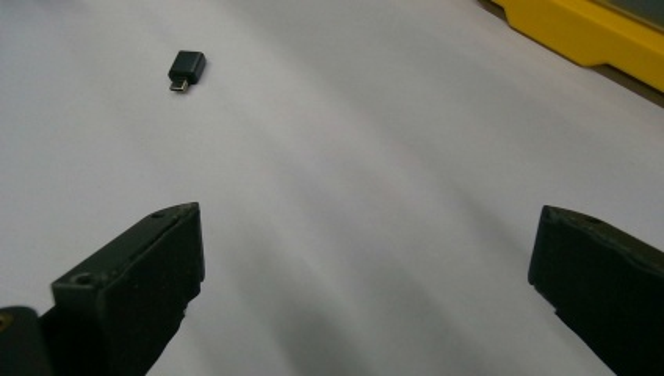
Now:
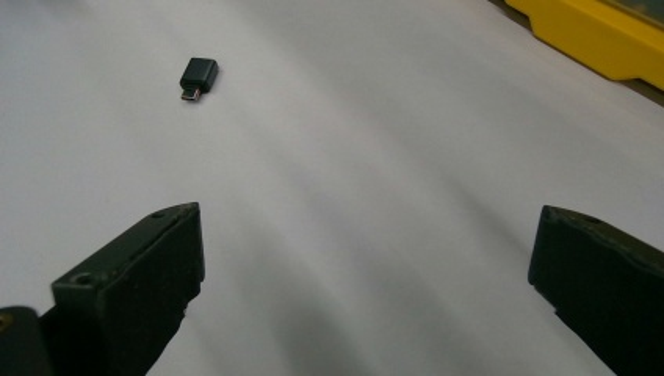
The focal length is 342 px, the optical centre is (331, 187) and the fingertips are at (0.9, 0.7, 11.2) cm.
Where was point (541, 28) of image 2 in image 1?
[515, 18]
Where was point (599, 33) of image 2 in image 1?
[567, 21]
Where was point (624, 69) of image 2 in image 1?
[592, 55]
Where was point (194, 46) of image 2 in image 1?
[182, 40]
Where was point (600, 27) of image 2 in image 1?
[568, 15]
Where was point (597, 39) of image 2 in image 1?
[566, 27]
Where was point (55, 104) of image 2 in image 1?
[48, 98]
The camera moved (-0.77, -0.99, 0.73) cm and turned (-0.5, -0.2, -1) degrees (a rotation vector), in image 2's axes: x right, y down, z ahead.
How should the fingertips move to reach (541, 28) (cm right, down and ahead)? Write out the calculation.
In image 1: (515, 18)
Lens distortion: small
Corrected for the turn = (515, 18) rotated by (0.5, 0.2, 1) degrees = (520, 17)
Disparity in x = 520 − 541 = -21 px
Pixels from centre = 520 − 331 = 189 px
Depth = (focal length × move right − pixels from centre × move ahead) ÷ disparity = (342 × (-0.77) − 189 × 0.73) ÷ (-21) = (-263.34 − 137.97) ÷ (-21) = -401.31 ÷ (-21) = 19.1 cm
Right of the camera ≈ 11.9 cm
Down from the camera ≈ -9.0 cm
From the fingertips = (right, down, depth) − fingertips = (11.9, -9.0, 19.1) − (0.9, 0.7, 11.2) = (11.0, -9.7, 7.9) cm
Is that point where the fingertips would close? no
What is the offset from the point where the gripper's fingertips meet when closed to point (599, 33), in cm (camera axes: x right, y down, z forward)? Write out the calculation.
In image 1: (567, 21)
Lens distortion: small
Corrected for the turn = (567, 21) rotated by (0.5, 0.2, 1) degrees = (573, 21)
Disparity in x = 573 − 599 = -26 px
Pixels from centre = 573 − 331 = 242 px
Depth = (focal length × move right − pixels from centre × move ahead) ÷ disparity = (342 × (-0.77) − 242 × 0.73) ÷ (-26) = (-263.34 − 176.66) ÷ (-26) = -440 ÷ (-26) = 16.9 cm
Right of the camera ≈ 13.4 cm
Down from the camera ≈ -7.7 cm
From the fingertips = (right, down, depth) − fingertips = (13.4, -7.7, 16.9) − (0.9, 0.7, 11.2) = (12.5, -8.4, 5.7) cm
Is that point where the fingertips would close? no
